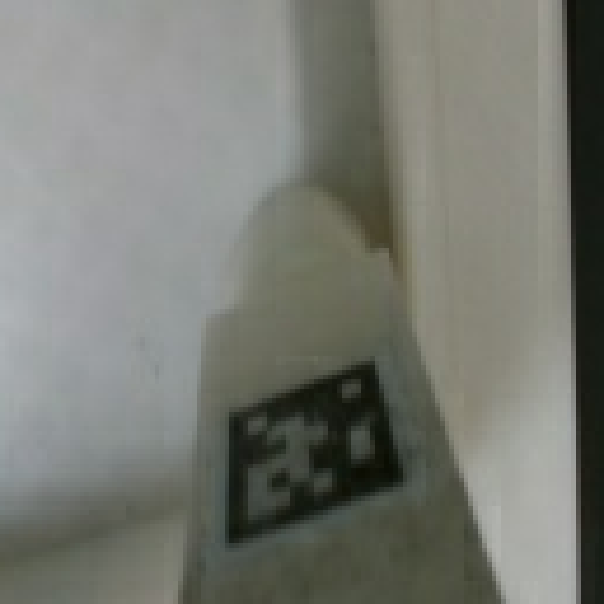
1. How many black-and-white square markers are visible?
There is one black-and-white square marker.
2. Report the depth value at the spot at (325, 498). Report lengths in centimeters.
8.5 centimetres.
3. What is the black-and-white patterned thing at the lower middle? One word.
Marker
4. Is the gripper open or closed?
Can't tell from this view
